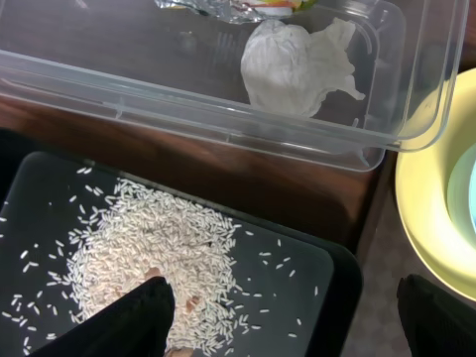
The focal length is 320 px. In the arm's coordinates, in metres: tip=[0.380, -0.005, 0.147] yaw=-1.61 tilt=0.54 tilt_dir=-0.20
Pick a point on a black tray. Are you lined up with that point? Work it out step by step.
Black tray: pixel (8, 160)
Spot straight below the gripper: (261, 239)
Error right in the image ≈ -0.183 m
Error up in the image ≈ 0.057 m
Image right, in the arm's axes = (cos(yaw), sin(yaw)) = (cos(-1.61), sin(-1.61)) = (-0.039, -0.999)
Image up, in the arm's axes = (-sin(yaw), cos(yaw)) = (0.999, -0.039)
Move = error right * image right + error up * image up = -0.183 * (-0.039, -0.999) + 0.057 * (0.999, -0.039) = (0.064, 0.181) m
Target = tip + move = (0.380, -0.005) + (0.064, 0.181) = (0.444, 0.176) m
Distance to move = sqrt(0.064^2 + 0.181^2) = 0.192 m
Lined up (within 0.02 m)? 0.192 >= 0.02, so no
